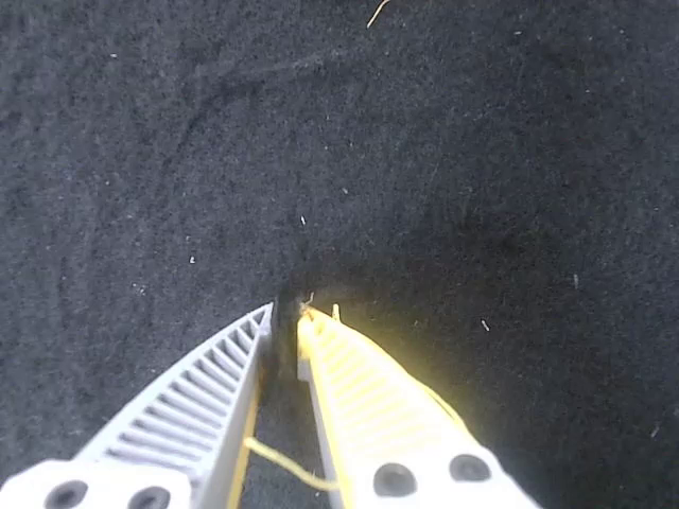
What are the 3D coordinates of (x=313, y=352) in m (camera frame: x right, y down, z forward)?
(-0.003, 0.025, 0.115)

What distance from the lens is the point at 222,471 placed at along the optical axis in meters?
0.09

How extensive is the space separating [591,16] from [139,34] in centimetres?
14.3

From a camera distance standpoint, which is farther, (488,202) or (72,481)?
(488,202)

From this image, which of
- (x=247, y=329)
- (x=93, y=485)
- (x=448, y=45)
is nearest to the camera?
(x=93, y=485)

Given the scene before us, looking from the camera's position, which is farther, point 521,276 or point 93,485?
point 521,276

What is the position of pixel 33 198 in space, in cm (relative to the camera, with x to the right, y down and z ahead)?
(-9.1, -1.5, 14.9)

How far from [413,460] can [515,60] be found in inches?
4.90

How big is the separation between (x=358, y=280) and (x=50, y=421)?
0.322 ft

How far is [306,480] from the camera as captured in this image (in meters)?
0.14

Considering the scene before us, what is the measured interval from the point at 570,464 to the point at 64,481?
127 millimetres

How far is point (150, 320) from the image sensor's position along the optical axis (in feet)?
0.47

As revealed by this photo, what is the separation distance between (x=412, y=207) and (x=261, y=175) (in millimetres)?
47

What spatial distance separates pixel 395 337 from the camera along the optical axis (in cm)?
14.0

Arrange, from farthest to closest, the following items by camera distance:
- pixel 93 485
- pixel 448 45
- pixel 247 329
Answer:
pixel 448 45 → pixel 247 329 → pixel 93 485

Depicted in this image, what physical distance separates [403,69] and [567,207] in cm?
6.5

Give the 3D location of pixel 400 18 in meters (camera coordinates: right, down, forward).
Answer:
(0.023, -0.073, 0.152)

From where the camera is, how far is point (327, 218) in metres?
0.14

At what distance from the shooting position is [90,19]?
0.514 feet

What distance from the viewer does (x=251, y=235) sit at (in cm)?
14.5

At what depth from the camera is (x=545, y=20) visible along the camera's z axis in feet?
0.49

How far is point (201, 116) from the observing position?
0.15 meters

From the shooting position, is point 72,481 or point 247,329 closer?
point 72,481
